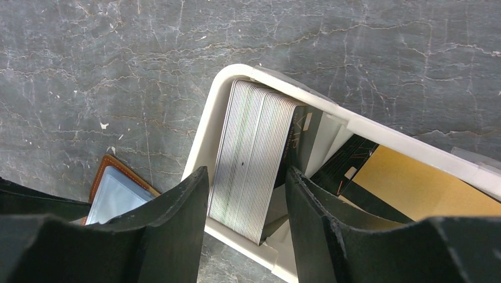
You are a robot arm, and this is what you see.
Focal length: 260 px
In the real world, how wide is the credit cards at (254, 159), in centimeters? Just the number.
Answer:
3.4
